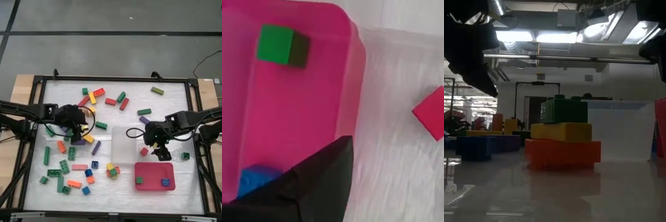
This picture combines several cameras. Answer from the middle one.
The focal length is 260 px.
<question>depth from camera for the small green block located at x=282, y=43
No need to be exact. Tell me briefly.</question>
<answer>Along the camera's viewing axis, the small green block located at x=282, y=43 is 23 cm out.</answer>
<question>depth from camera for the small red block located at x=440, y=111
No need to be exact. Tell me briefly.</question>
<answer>Along the camera's viewing axis, the small red block located at x=440, y=111 is 19 cm out.</answer>
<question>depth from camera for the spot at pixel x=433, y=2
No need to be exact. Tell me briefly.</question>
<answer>Along the camera's viewing axis, the spot at pixel x=433, y=2 is 21 cm out.</answer>
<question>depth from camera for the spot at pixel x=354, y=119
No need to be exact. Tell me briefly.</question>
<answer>Along the camera's viewing axis, the spot at pixel x=354, y=119 is 23 cm out.</answer>
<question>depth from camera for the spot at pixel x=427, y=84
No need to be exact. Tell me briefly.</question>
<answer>Along the camera's viewing axis, the spot at pixel x=427, y=84 is 22 cm out.</answer>
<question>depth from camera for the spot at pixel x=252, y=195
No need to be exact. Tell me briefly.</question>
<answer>Along the camera's viewing axis, the spot at pixel x=252, y=195 is 7 cm out.</answer>
